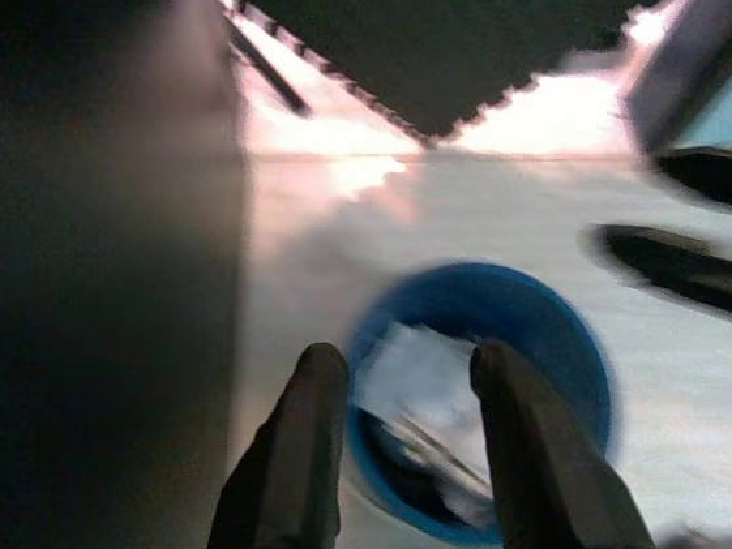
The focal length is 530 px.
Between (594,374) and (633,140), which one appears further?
(633,140)

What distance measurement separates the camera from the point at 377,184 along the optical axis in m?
0.885

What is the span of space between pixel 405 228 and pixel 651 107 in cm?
47.0

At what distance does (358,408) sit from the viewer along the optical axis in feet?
1.977

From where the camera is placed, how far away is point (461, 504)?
0.577 meters

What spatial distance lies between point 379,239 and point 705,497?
1.876 feet

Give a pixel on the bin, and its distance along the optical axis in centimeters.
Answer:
(574,351), 57.8 centimeters

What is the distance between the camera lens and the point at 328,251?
83.2 centimetres

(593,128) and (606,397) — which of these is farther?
(593,128)

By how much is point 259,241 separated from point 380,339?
0.309 meters

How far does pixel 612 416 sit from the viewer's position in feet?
1.706

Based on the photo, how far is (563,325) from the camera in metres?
0.575

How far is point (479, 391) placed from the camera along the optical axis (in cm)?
10.2

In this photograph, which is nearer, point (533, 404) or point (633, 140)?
point (533, 404)

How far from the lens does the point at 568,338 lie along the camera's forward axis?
580mm

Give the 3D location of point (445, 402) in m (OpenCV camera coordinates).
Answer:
(0.093, 0.150, 0.618)

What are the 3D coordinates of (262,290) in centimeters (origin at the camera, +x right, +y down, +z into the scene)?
(-15.6, 2.4, 80.1)

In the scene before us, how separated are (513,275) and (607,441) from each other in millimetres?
193
